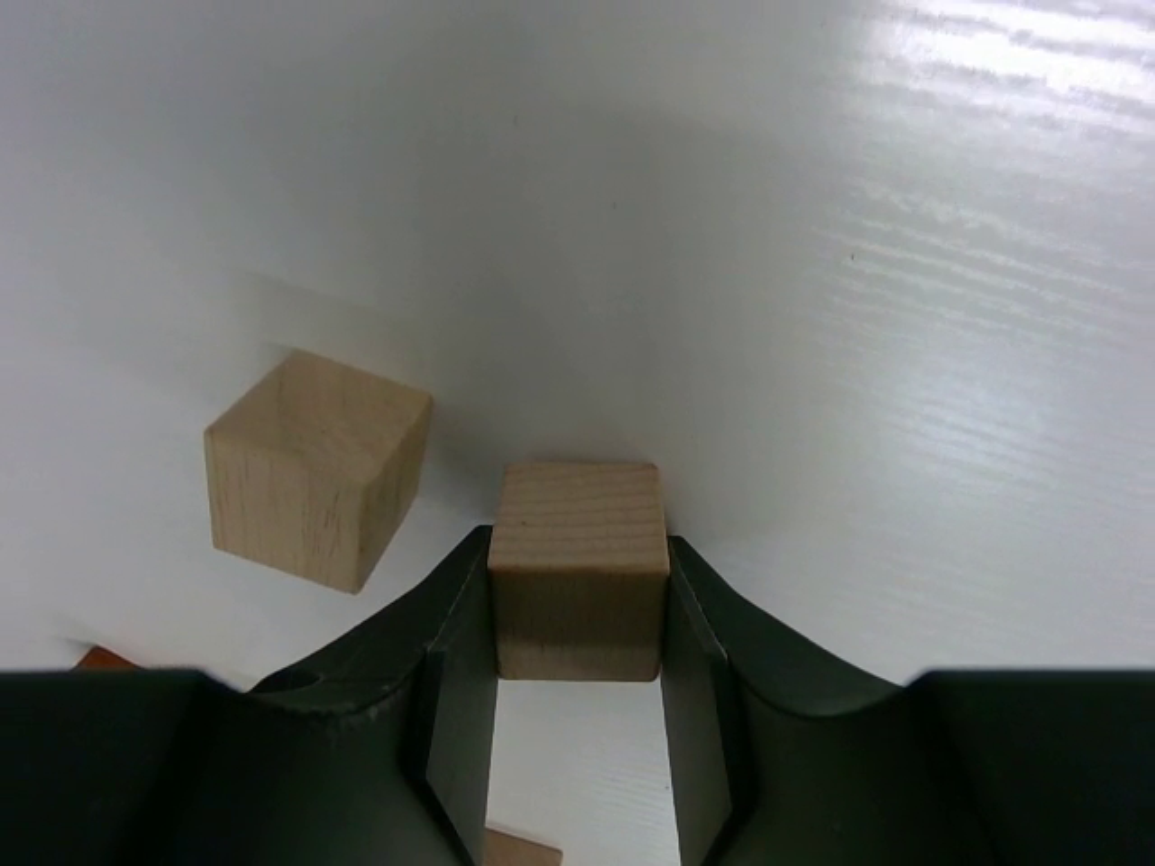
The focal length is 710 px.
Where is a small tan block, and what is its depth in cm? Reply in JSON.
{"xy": [314, 455], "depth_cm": 11.9}
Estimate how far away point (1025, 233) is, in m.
0.104
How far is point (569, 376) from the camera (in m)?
0.132
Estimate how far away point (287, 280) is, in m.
0.131
